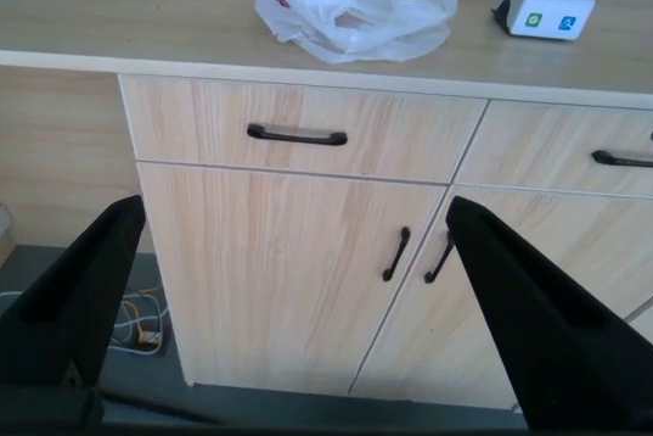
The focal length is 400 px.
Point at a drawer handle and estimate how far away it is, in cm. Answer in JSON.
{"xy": [336, 139], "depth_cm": 51.3}
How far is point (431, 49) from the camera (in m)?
0.49
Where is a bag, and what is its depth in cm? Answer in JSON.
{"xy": [344, 28], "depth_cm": 43.9}
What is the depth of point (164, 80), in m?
0.48
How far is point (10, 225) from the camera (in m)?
1.39
